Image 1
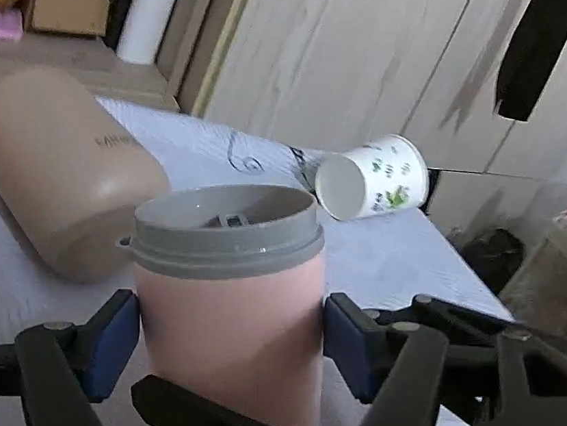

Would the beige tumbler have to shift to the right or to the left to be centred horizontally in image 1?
Right
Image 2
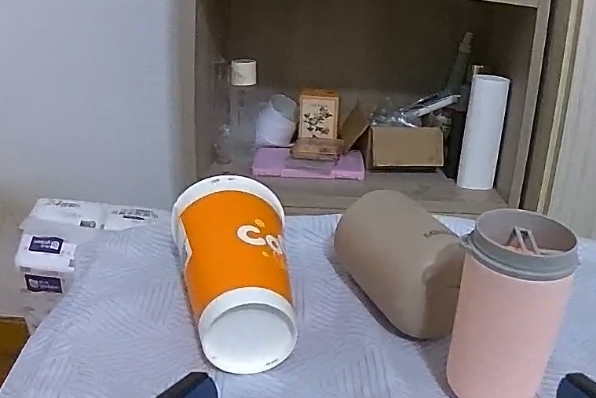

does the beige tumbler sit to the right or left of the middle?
Right
